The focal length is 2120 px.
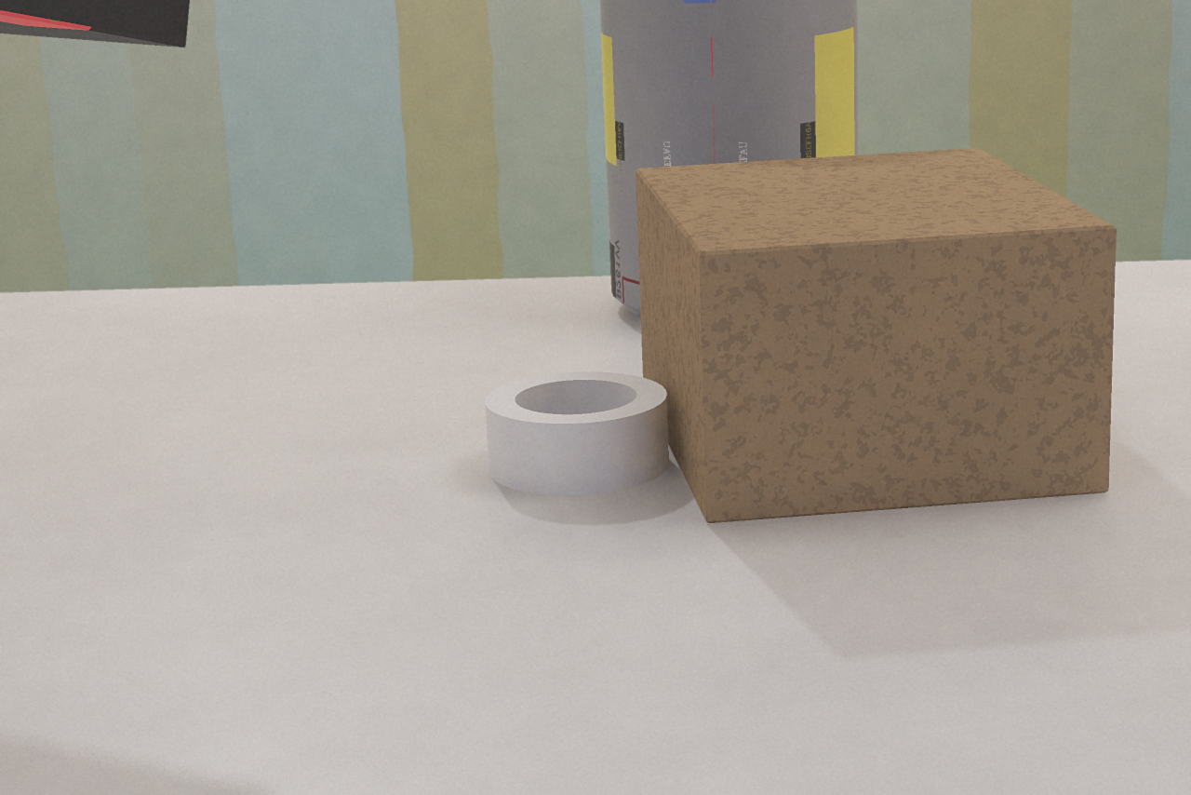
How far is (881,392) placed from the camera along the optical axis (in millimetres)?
507

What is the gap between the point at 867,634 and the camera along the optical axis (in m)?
0.443

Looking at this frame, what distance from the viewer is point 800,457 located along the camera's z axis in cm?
50.9

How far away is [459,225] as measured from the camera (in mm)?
3822

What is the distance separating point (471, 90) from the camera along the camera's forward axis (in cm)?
374.8

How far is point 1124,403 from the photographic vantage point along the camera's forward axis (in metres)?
0.592

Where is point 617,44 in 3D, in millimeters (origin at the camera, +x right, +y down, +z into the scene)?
(7, -113, 676)

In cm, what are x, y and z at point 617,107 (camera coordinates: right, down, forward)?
(0.7, -9.4, 68.3)

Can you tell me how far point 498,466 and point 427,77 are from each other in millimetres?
3271

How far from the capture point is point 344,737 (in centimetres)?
40.5

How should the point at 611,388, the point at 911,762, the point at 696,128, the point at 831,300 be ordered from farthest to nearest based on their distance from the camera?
the point at 696,128
the point at 611,388
the point at 831,300
the point at 911,762

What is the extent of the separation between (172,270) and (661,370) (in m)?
3.456

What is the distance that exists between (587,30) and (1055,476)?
10.625 feet

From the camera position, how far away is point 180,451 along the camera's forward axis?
58.5cm

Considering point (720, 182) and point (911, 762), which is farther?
point (720, 182)

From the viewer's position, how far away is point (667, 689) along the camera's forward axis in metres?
0.420

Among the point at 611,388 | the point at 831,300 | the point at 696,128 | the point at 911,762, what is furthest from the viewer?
the point at 696,128

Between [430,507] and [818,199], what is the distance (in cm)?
12.7

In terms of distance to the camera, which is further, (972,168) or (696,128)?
(696,128)

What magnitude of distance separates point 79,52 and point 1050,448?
139.31 inches

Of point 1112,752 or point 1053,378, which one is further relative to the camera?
point 1053,378

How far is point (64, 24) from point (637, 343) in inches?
10.22

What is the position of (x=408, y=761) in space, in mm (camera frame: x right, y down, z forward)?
(-35, 68, 394)
